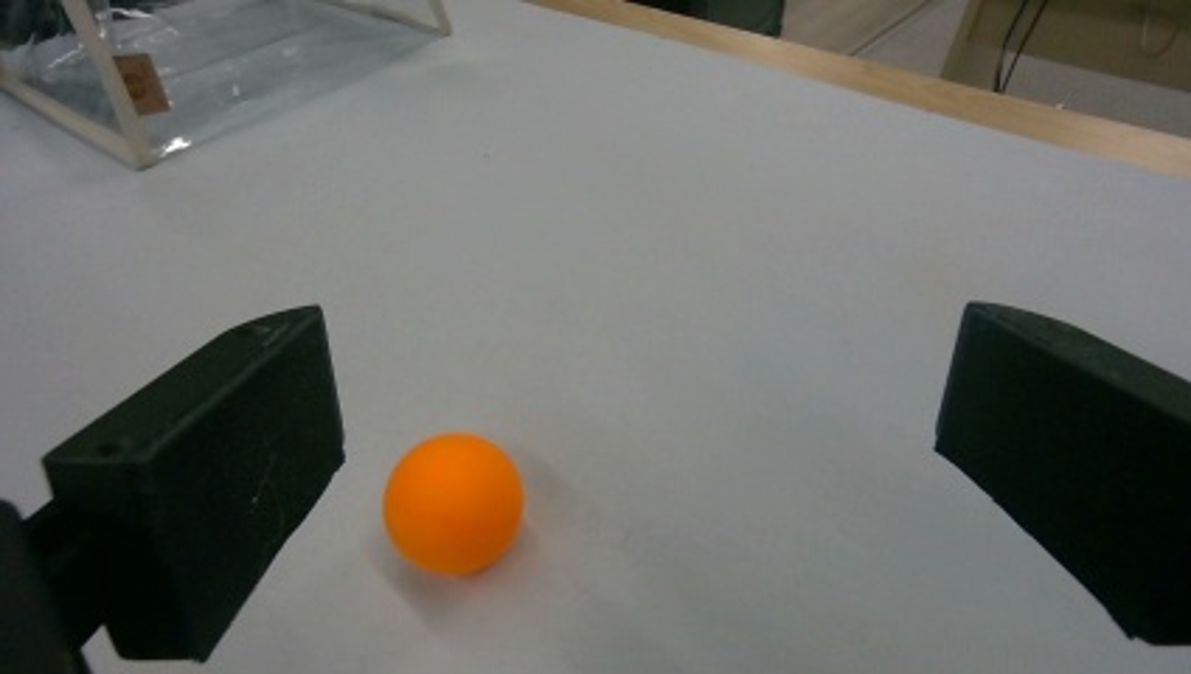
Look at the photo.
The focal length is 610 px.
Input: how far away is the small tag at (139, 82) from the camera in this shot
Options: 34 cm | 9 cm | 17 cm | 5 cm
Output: 34 cm
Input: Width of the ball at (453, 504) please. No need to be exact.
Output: 4 cm
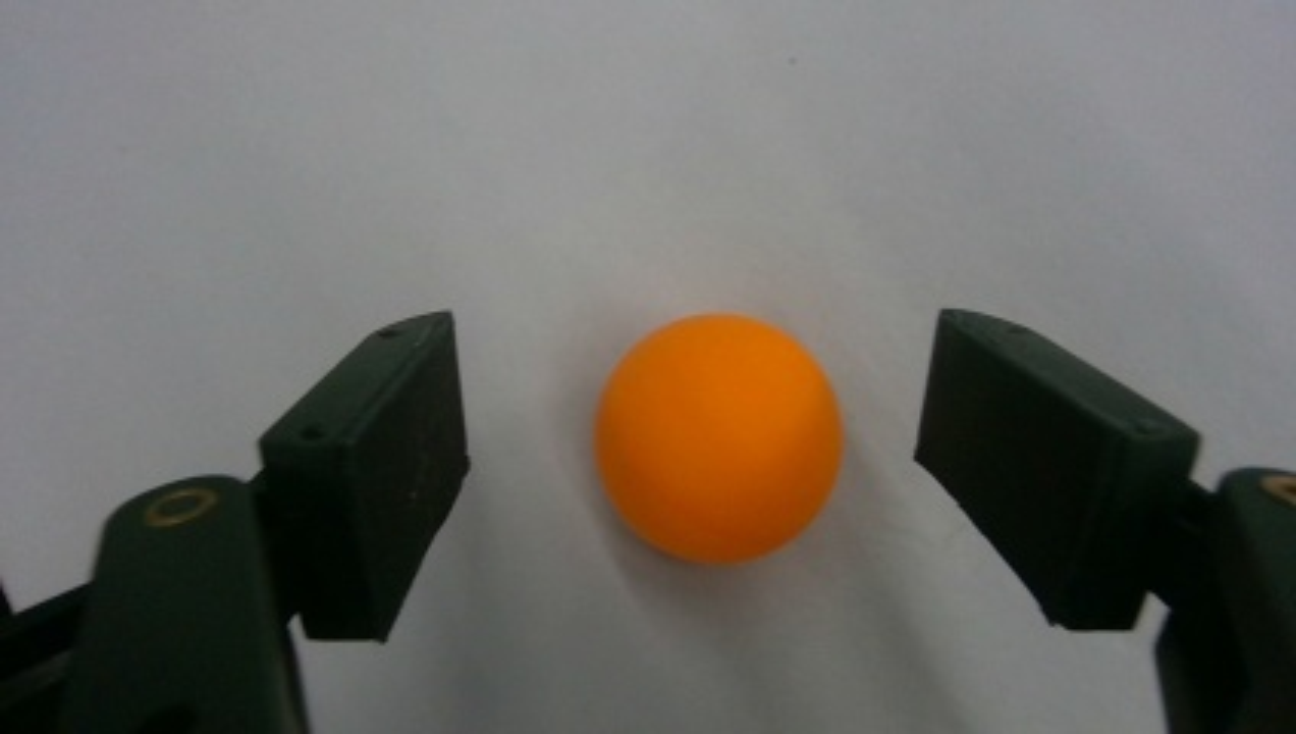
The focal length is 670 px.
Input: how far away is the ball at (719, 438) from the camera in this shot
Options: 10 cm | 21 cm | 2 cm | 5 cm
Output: 10 cm
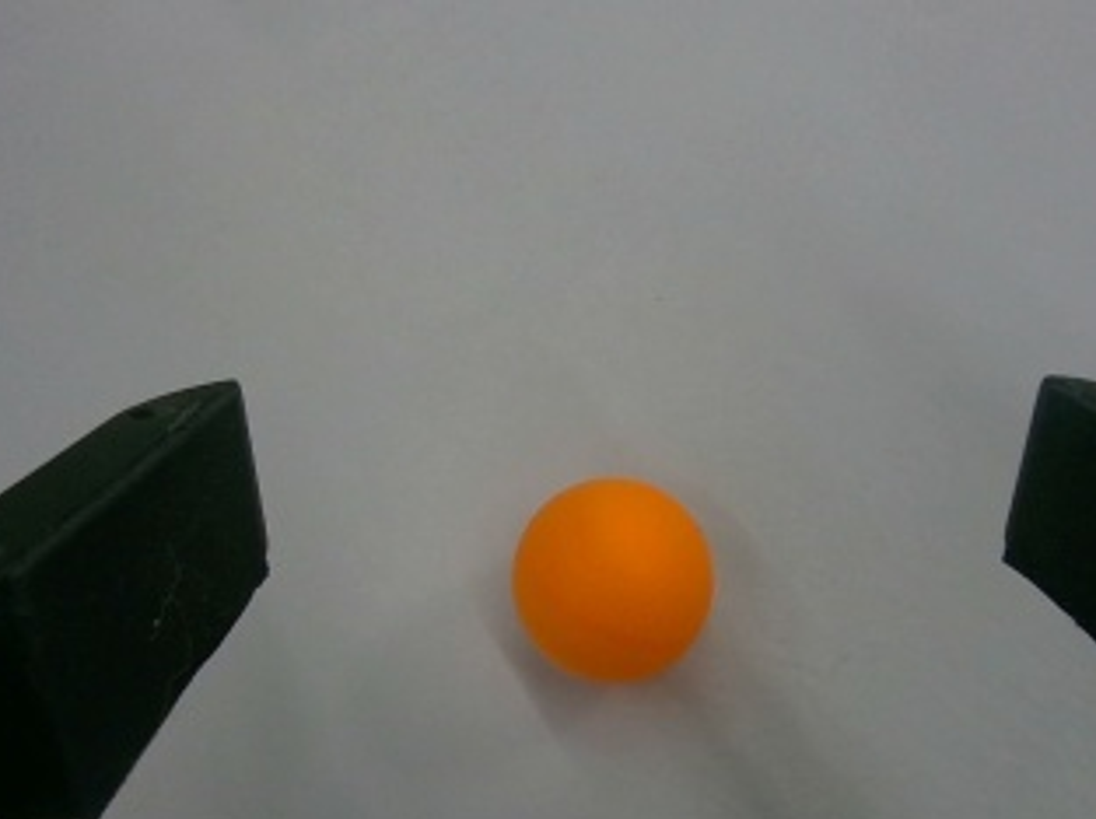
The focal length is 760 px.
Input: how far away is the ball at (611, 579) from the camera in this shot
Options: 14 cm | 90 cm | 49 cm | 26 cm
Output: 14 cm
